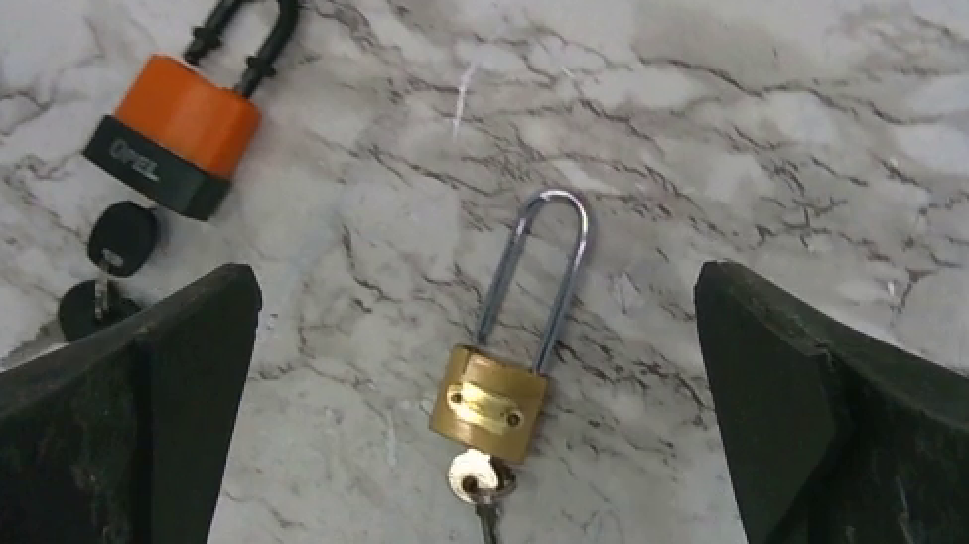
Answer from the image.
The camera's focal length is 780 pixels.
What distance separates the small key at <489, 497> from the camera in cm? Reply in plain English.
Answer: The photo places the small key at <489, 497> at a depth of 22.6 centimeters.
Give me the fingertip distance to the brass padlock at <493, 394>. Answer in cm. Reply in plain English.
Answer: From the fingertips, the distance to the brass padlock at <493, 394> comes to 8.5 centimeters.
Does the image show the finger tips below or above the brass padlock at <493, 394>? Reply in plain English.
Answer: The finger tips appear above the brass padlock at <493, 394> in the image.
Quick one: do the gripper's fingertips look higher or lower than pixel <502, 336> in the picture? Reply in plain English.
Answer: In the picture, the gripper's fingertips appear higher than pixel <502, 336>.
